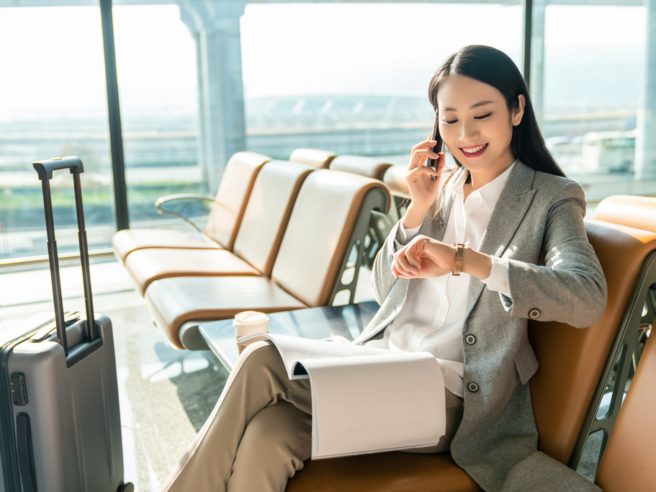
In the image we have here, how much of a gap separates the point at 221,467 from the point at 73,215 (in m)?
3.20

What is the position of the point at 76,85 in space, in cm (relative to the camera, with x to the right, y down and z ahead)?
(-163, -104, 369)

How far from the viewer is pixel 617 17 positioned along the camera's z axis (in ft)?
15.8

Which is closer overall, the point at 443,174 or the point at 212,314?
the point at 443,174

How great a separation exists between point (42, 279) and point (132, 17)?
184cm

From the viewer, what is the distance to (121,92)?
12.4ft

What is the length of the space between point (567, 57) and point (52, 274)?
459cm

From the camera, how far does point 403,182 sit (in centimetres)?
235

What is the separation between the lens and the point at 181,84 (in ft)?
12.7

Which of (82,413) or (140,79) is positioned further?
(140,79)

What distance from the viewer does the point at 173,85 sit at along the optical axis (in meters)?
3.87

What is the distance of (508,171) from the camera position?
1309 millimetres

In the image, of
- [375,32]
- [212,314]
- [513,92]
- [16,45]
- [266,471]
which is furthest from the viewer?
[375,32]

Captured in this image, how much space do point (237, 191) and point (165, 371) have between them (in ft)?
3.87

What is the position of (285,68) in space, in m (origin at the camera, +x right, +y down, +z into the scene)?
(-0.30, -1.26, 4.07)

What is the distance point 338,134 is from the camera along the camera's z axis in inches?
169

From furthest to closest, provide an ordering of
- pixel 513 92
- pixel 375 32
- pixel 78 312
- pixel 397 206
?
1. pixel 375 32
2. pixel 397 206
3. pixel 78 312
4. pixel 513 92

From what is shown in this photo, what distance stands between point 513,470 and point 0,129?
11.9 ft

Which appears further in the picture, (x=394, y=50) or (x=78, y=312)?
(x=394, y=50)

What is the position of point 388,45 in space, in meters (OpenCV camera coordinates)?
(0.45, -1.51, 4.33)

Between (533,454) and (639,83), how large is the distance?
486cm

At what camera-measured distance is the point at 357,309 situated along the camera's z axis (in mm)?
2038

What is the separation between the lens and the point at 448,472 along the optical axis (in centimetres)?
114
